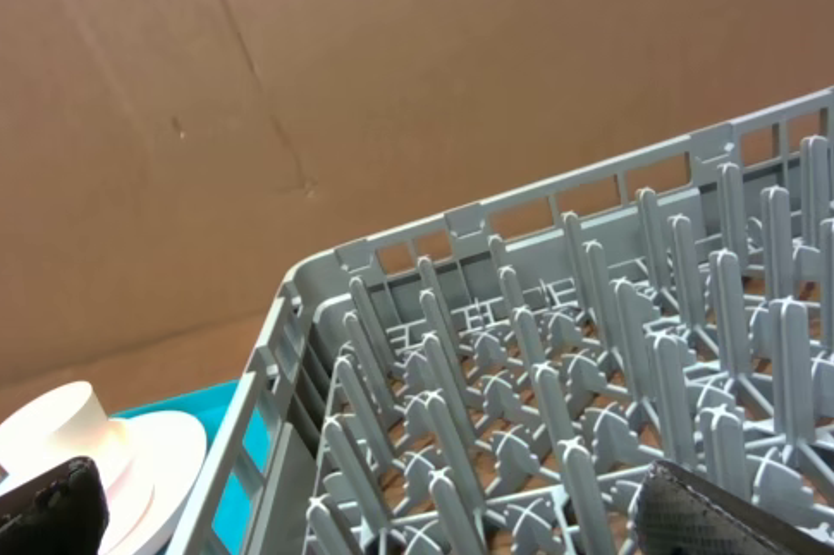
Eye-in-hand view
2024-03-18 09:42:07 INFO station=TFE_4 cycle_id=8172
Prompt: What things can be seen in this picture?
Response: A grey plastic peg rack, a white cup, white plates or saucers, a blue tray, a brown surface and two dark gripper fingers.

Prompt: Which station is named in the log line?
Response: TFE_4

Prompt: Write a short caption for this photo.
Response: A gripper reaches over a grey dish rack beside white crockery on a blue tray.

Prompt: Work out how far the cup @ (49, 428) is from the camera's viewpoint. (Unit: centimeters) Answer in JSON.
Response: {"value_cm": 37.2}

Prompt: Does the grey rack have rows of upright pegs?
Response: Yes, the rack is filled with rows of upright pegs.

